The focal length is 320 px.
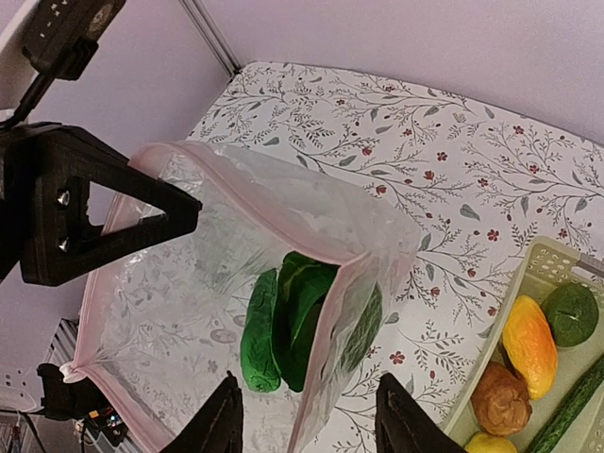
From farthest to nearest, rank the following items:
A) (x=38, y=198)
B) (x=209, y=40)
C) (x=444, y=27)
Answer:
(x=209, y=40)
(x=444, y=27)
(x=38, y=198)

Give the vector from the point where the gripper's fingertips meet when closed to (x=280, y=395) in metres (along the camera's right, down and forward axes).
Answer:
(-0.030, 0.168, 0.280)

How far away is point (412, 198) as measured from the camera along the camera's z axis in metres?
0.430

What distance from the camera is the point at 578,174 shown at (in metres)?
0.355

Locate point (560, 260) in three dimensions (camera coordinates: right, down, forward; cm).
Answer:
(28.2, 4.0, 27.3)

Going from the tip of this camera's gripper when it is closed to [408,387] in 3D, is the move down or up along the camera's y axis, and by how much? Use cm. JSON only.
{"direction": "down", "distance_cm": 13.9}

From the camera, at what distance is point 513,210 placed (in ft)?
1.225

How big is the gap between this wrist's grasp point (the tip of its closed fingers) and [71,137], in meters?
0.132

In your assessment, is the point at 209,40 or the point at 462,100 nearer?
the point at 462,100

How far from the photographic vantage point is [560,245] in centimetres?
26.4

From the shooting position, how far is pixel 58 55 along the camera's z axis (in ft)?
0.284

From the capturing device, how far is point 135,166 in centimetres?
13.0

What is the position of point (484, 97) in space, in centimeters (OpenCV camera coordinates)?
(31.1, -21.8, 46.2)

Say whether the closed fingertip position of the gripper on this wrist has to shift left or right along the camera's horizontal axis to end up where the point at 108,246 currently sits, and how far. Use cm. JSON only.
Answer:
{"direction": "left", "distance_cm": 8.8}

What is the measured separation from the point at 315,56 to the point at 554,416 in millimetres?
714

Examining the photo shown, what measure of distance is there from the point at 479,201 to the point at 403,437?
407 mm

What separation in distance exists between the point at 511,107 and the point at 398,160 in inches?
9.32

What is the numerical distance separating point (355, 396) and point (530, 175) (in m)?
0.389

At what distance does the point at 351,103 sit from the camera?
541mm

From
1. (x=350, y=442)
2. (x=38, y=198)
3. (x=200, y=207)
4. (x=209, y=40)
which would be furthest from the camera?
(x=209, y=40)

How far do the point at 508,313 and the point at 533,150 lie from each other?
281 mm

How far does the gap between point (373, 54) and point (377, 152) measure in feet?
0.663

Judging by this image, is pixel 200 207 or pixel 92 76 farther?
pixel 92 76

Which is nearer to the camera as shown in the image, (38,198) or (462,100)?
(38,198)

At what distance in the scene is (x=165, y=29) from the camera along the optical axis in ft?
1.834

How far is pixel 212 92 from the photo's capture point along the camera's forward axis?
0.740m

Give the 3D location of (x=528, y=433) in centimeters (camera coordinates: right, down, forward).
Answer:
(26.3, 24.3, 25.4)
